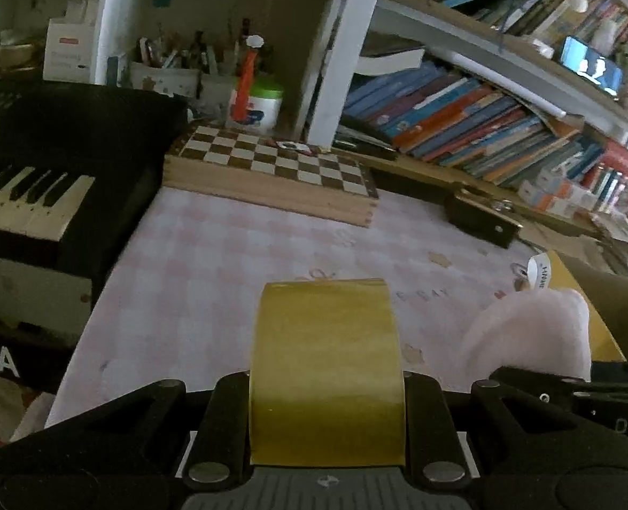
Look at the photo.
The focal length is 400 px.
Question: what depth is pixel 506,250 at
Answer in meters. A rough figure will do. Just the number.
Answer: 0.63

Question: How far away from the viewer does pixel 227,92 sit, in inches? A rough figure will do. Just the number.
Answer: 28

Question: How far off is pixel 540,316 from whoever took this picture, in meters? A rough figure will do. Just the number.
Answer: 0.18

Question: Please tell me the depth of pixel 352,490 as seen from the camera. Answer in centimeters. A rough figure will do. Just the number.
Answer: 6

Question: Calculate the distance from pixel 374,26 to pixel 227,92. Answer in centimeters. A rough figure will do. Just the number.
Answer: 34

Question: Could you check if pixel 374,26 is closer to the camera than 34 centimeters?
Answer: nope

